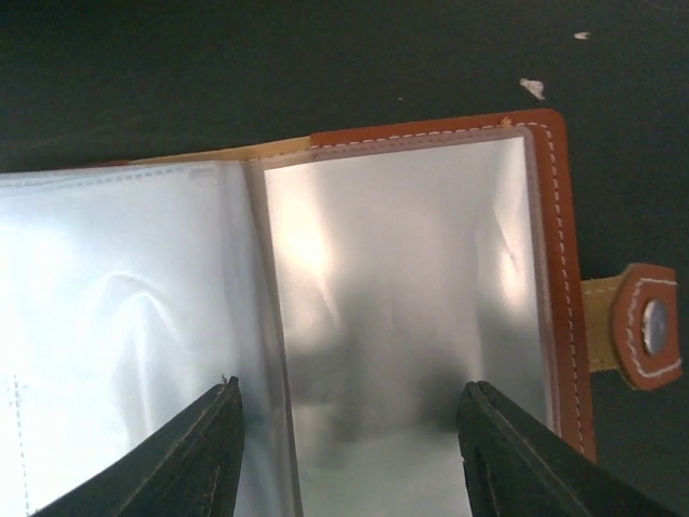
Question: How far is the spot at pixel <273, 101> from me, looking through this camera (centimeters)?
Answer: 10.4

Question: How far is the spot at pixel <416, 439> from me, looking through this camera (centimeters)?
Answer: 9.6

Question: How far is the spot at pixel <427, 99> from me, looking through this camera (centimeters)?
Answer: 10.4

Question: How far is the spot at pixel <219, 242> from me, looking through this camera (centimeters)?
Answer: 9.3

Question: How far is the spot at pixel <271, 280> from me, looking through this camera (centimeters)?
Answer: 9.6

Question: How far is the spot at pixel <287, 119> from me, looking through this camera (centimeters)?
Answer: 10.4

